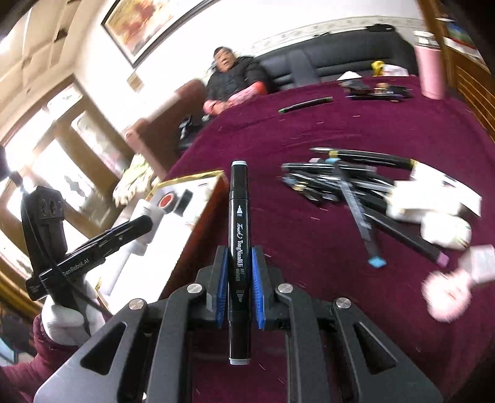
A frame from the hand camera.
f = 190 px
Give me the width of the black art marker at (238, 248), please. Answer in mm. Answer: approx. 13 mm
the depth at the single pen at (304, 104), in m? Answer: approx. 0.417 m
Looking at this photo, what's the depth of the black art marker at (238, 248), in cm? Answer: approx. 10.7 cm
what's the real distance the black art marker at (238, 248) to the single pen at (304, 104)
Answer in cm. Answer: approx. 44.9 cm
